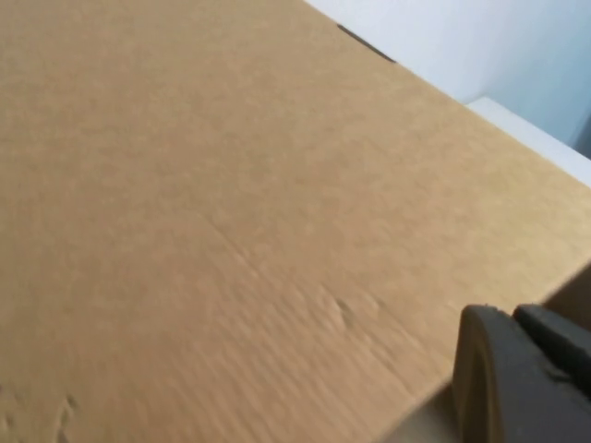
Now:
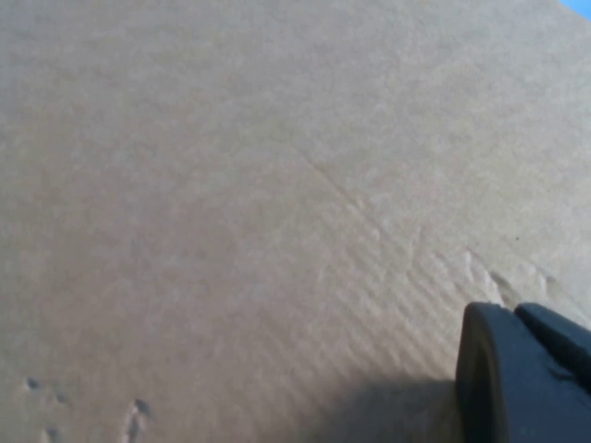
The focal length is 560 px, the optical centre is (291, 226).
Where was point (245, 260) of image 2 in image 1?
[154, 299]
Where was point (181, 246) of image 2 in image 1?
[108, 291]
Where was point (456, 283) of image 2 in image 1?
[310, 309]
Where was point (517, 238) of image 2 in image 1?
[361, 275]
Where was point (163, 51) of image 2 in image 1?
[106, 144]
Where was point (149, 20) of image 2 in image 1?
[97, 120]
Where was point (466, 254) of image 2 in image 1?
[320, 287]
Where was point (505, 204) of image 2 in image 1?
[356, 250]
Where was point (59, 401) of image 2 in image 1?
[16, 397]
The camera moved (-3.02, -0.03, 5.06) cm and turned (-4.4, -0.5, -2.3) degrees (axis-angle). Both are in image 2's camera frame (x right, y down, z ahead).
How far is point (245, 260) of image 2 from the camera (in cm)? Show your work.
Same point in image 1: (154, 299)
Lens distortion: small
Without the rotation = (154, 299) rotated by (4.4, 0.5, 2.3) degrees = (158, 250)
Disparity in x = 158 − 245 = -87 px
Pixels from centre = 158 − 291 = -133 px
Depth = (focal length × move right − pixels from centre × move ahead) ÷ disparity = (560 × (-3.02) − (-133) × 5.06) ÷ (-87) = (-1691.2 − (-672.98)) ÷ (-87) = -1018.22 ÷ (-87) = 11.7 cm
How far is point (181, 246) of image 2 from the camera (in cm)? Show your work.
Same point in image 1: (108, 291)
Lens distortion: small
Without the rotation = (108, 291) rotated by (4.4, 0.5, 2.3) degrees = (113, 240)
Disparity in x = 113 − 181 = -68 px
Pixels from centre = 113 − 291 = -178 px
Depth = (focal length × move right − pixels from centre × move ahead) ÷ disparity = (560 × (-3.02) − (-178) × 5.06) ÷ (-68) = (-1691.2 − (-900.68)) ÷ (-68) = -790.52 ÷ (-68) = 11.6 cm
